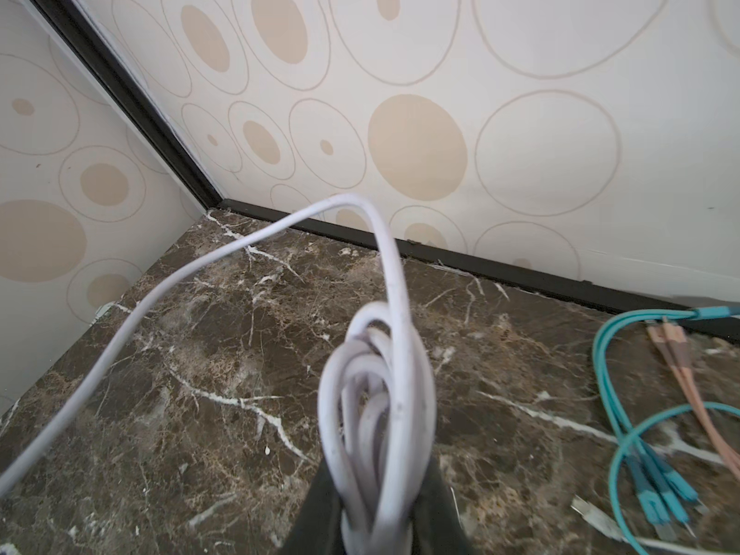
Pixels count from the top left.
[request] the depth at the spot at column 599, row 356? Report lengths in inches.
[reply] The camera is 8.8 in from the spot at column 599, row 356.
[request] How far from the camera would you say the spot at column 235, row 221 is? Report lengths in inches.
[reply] 19.6 in or so.
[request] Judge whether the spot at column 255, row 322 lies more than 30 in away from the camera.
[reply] no
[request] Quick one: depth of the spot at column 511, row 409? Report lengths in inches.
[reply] It's about 9.3 in away.
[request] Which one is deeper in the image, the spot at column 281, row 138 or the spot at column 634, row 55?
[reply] The spot at column 281, row 138, by depth.
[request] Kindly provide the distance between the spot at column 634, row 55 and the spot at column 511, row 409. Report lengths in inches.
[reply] It comes to 9.0 in.
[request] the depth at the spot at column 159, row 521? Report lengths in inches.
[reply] Its depth is about 10.5 in.
